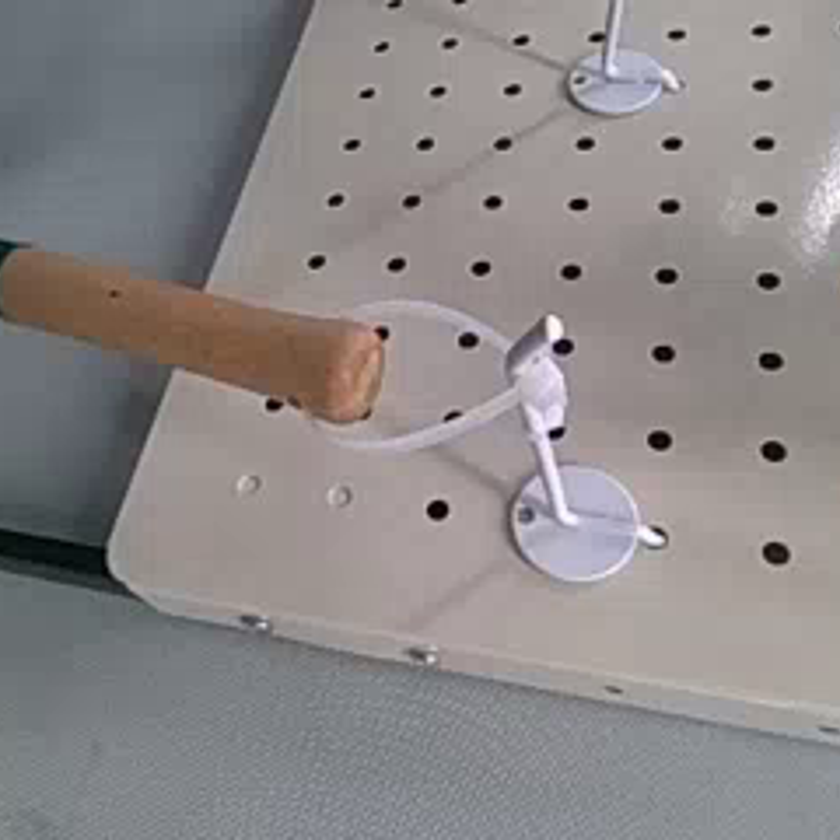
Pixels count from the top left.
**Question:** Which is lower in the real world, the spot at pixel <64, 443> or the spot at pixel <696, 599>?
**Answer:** spot at pixel <64, 443>

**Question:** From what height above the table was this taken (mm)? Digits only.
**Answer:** 230

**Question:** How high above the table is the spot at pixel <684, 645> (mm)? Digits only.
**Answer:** 27

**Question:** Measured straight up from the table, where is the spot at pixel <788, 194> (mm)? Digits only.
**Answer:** 27

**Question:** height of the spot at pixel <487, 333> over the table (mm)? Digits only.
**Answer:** 29

